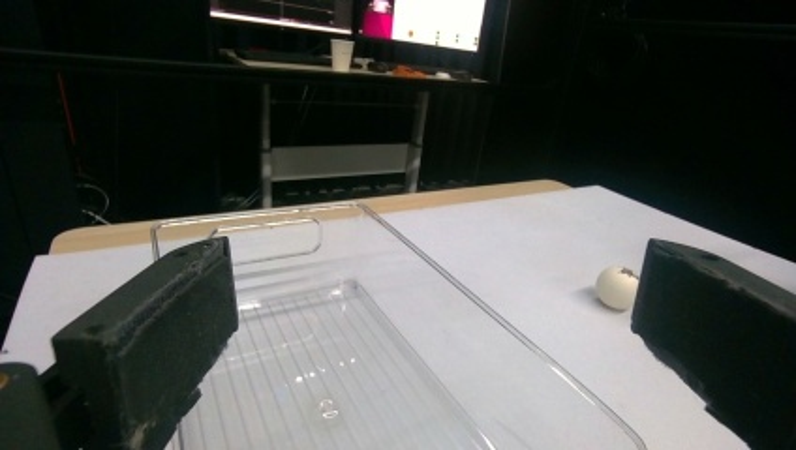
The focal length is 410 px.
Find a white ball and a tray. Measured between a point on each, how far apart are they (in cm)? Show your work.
White ball: at (618, 280), depth ~ 37.0 cm
Tray: at (372, 360), depth ~ 29.0 cm
Difference in the image plane ~ 22.4 cm
Depth difference = 37.0 - 29.0 = 8.0 cm
Distance = sqrt(difference in the image plane**2 + depth difference**2) = sqrt(22.4**2 + 8.0**2) = 23.8 cm
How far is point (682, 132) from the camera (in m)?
0.88
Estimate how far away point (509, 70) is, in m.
1.58
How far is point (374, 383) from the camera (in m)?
0.27
